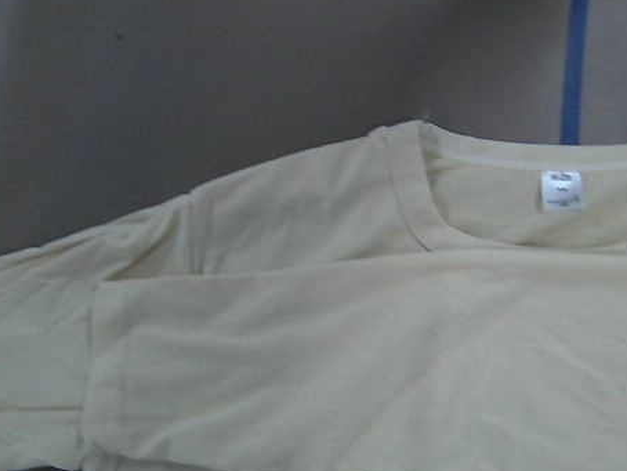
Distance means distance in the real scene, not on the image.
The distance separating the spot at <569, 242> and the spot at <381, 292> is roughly 101 millimeters.
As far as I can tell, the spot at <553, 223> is 341 millimeters from the camera.
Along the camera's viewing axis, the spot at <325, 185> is 357 millimeters out.
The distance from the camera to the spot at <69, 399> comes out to 335 millimeters.
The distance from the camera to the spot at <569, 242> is 338 millimeters.
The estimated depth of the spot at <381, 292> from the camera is 338 millimeters.
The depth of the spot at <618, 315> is 326 millimeters.
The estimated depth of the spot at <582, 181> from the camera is 346 millimeters.
